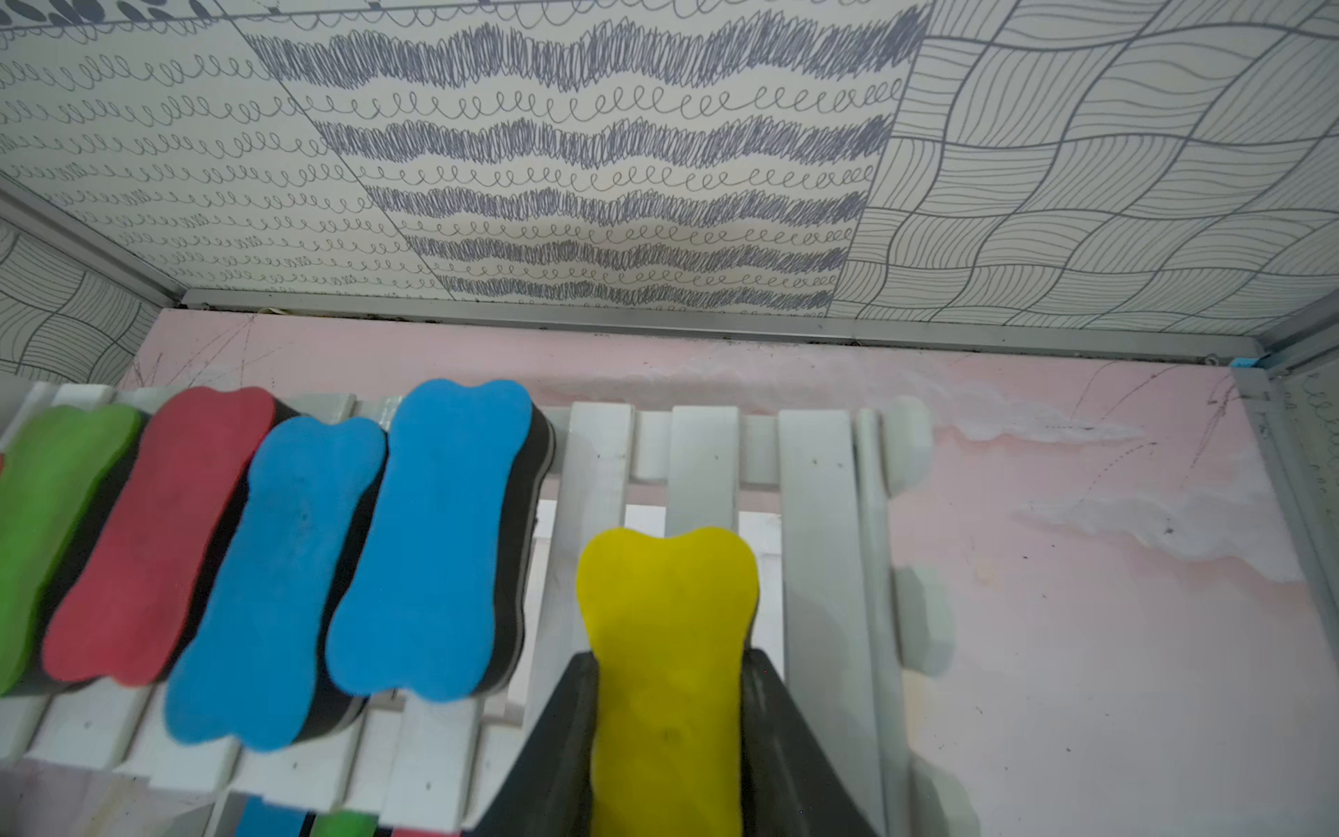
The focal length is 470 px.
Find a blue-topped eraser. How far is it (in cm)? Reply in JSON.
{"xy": [425, 629], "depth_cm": 10.4}
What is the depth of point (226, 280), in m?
0.57
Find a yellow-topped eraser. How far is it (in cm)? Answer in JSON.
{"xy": [667, 594], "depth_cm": 9.3}
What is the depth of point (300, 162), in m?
0.39
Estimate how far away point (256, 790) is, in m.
0.11
